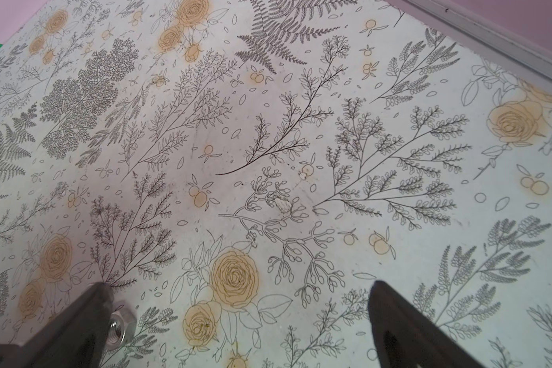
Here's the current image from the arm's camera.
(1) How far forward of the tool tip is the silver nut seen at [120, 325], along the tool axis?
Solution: Approximately 7.2cm
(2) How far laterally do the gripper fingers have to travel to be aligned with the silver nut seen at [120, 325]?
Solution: Left 10.0cm
